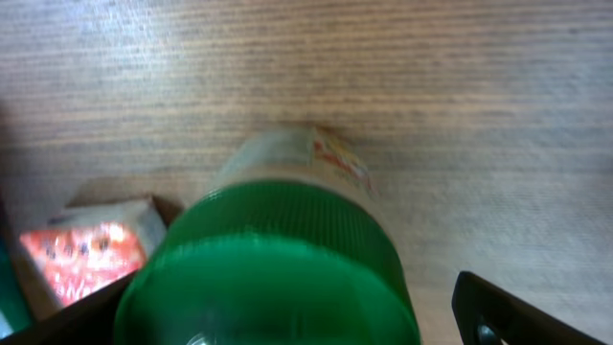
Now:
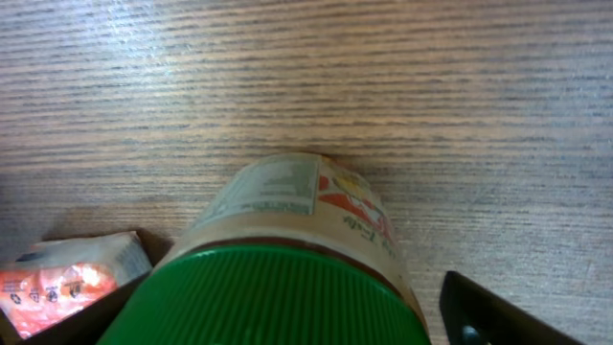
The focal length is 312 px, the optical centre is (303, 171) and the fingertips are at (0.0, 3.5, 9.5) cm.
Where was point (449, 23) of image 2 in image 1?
[425, 13]
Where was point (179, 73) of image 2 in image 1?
[192, 56]
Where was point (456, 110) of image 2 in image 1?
[430, 89]
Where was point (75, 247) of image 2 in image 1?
[99, 211]
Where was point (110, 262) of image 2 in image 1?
[133, 221]
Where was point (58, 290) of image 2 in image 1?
[89, 246]
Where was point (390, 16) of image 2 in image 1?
[374, 7]
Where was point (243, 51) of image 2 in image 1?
[248, 37]
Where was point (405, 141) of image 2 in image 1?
[387, 116]
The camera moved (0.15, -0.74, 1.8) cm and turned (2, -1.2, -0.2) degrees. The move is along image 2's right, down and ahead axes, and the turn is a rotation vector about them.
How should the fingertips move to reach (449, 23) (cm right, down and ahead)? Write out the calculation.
Same point in image 1: (425, 13)
Lens distortion: small
Without the rotation = (425, 13) rotated by (-2, 1.2, 0.2) degrees = (431, 26)
Parallax in x = 431 - 449 = -18 px
Pixels from centre = 431 - 303 = 128 px
Depth = (focal length · move right - pixels from centre · move ahead) / parallax = (312 · 0.15 - 128 · 1.8) / (-18) = (46.8 - 230.4) / (-18) = -183.6 / (-18) = 10.2 cm
Right of the camera = (x - centre x) · depth / focal length = (449 - 303) · 10.2 / 312 = 4.8 cm
Down from the camera = (y - centre y) · depth / focal length = (23 - 171) · 10.2 / 312 = -4.8 cm
Offset = (right, down, depth) - fingertips = (4.8, -4.8, 10.2) - (0.0, 3.5, 9.5) = (4.8, -8.3, 0.7) cm
Between the fingers? no
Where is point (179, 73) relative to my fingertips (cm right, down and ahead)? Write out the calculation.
Same point in image 1: (192, 56)
Lens distortion: small
Without the rotation = (192, 56) rotated by (-2, 1.2, 0.2) degrees = (201, 69)
Parallax in x = 201 - 179 = 22 px
Pixels from centre = 201 - 303 = -102 px
Depth = (focal length · move right - pixels from centre · move ahead) / parallax = (312 · 0.15 - (-102) · 1.8) / 22 = (46.8 - (-183.6)) / 22 = 230.4 / 22 = 10.5 cm
Right of the camera = (x - centre x) · depth / focal length = (179 - 303) · 10.5 / 312 = -4.2 cm
Down from the camera = (y - centre y) · depth / focal length = (73 - 171) · 10.5 / 312 = -3.3 cm
Offset = (right, down, depth) - fingertips = (-4.2, -3.3, 10.5) - (0.0, 3.5, 9.5) = (-4.2, -6.8, 1.0) cm
Between the fingers? no
